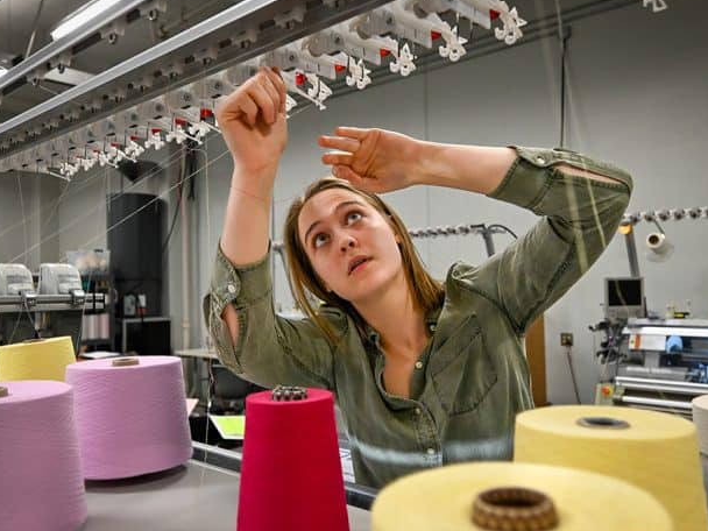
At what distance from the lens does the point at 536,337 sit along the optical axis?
3564mm

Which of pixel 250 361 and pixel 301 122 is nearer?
pixel 250 361

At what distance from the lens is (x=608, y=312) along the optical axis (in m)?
2.74

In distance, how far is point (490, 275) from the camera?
3.40ft

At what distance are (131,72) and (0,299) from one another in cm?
98

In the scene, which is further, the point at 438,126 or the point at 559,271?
the point at 438,126

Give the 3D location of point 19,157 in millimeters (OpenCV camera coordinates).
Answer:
(-979, -314, 1698)

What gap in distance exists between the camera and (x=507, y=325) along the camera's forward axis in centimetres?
103

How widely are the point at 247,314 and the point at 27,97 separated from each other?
6312 mm

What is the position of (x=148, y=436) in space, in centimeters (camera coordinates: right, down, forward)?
(-36, 30, 101)

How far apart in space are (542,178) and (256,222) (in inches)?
16.1

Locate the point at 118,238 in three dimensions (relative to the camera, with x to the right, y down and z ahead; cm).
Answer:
(-252, -29, 620)

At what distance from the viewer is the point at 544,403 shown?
144 inches

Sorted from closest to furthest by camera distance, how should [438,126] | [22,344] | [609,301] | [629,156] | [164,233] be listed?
[22,344] → [609,301] → [629,156] → [438,126] → [164,233]

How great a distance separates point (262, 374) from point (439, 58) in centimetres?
358

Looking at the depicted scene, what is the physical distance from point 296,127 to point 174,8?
1301mm

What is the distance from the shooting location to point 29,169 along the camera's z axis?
1.83 m

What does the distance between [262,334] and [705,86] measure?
129 inches

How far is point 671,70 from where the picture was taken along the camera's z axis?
3364mm

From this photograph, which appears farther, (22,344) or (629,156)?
(629,156)

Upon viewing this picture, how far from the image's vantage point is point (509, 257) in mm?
1016

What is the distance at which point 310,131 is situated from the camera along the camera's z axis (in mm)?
4935

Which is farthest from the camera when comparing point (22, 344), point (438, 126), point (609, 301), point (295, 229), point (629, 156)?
point (438, 126)
